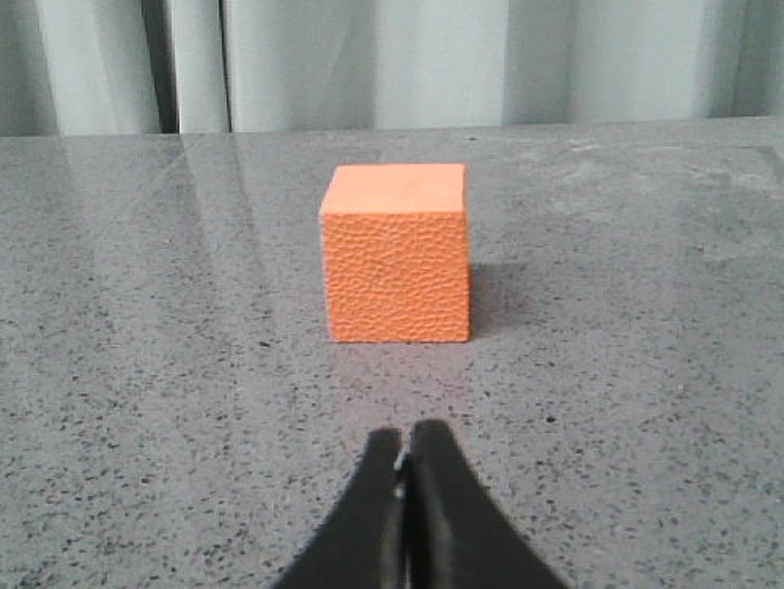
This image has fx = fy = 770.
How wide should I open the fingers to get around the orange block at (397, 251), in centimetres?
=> 5.9
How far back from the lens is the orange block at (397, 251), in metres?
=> 0.310
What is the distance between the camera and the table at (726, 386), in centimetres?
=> 29.5
